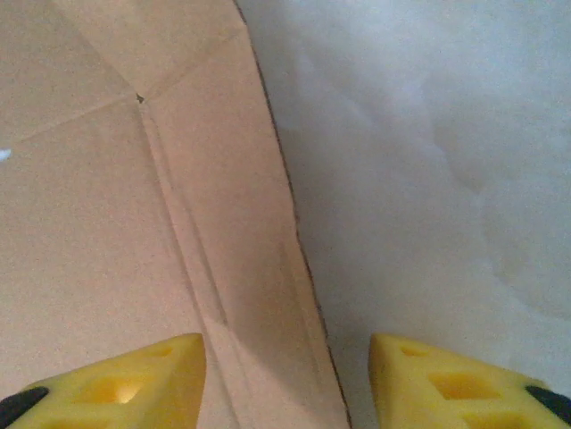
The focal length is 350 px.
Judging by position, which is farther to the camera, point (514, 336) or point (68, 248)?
point (68, 248)

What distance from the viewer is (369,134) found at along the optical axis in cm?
8.4

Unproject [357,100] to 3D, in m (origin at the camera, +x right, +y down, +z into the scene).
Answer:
(0.017, -0.028, 0.083)

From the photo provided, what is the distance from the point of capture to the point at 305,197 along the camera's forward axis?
0.092 metres

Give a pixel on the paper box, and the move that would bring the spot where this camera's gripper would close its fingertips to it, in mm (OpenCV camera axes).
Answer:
[134,178], offset (-47, -47, 13)

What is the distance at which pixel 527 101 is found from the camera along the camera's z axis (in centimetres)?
7.3

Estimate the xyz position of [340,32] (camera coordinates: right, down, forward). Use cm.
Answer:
(1.3, -4.3, 8.0)

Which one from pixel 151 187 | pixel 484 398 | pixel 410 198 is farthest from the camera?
pixel 151 187

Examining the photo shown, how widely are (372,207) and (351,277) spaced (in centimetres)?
2.0

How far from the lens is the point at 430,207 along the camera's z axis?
84mm

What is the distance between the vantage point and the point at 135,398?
0.061 m

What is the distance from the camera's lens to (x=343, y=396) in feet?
0.338

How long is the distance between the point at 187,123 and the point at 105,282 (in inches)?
2.53

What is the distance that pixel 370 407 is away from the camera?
101mm

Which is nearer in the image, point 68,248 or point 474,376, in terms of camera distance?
point 474,376

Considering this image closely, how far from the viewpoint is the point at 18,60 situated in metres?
0.109

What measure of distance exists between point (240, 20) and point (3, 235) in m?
0.118
